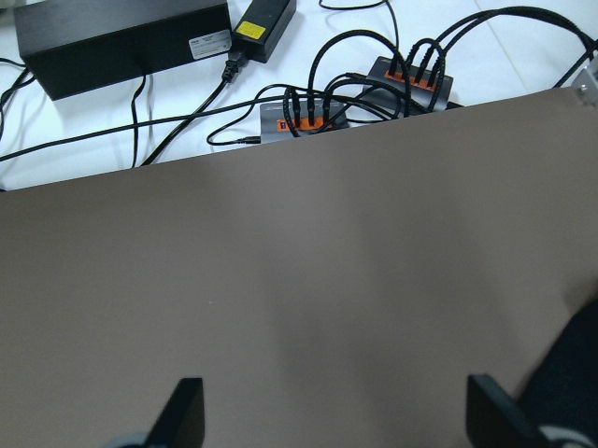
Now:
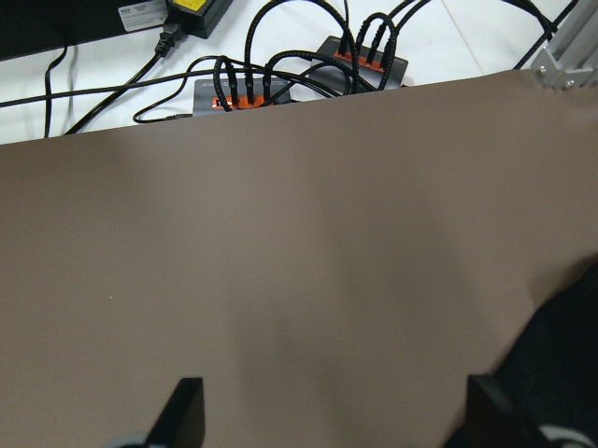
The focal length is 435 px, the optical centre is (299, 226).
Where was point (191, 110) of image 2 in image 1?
[258, 132]
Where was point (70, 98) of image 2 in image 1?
[151, 123]
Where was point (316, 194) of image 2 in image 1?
[375, 211]
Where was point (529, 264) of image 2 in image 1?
[568, 272]
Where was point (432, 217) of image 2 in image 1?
[479, 231]
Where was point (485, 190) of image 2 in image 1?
[528, 205]
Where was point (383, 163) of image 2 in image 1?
[434, 182]
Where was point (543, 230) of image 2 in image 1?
[581, 240]
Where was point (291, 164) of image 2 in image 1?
[352, 185]
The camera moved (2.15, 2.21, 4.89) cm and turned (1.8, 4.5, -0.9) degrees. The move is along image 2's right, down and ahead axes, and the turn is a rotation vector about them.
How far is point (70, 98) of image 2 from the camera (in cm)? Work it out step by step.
Same point in image 1: (151, 123)
Lens distortion: small
Corrected for the turn = (151, 123) rotated by (-1.8, -4.5, 0.9) degrees = (115, 132)
Shift in x = 115 - 70 = 45 px
Pixels from centre = 115 - 299 = -184 px
Depth = (focal length * move right - pixels from centre * move ahead) / shift = (435 * 2.15 - (-184) * 4.89) / 45 = (935.25 - (-899.76)) / 45 = 1835.01 / 45 = 40.8 cm
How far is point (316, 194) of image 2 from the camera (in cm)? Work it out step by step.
Same point in image 1: (375, 211)
Lens distortion: small
Corrected for the turn = (375, 211) rotated by (-1.8, -4.5, 0.9) degrees = (340, 226)
Shift in y = 226 - 194 = 32 px
Pixels from centre = 226 - 226 = 0 px
Depth = (focal length * move down - pixels from centre * move ahead) / shift = (435 * 2.21 - 0 * 4.89) / 32 = (961.35 - 0) / 32 = 961.35 / 32 = 30.0 cm
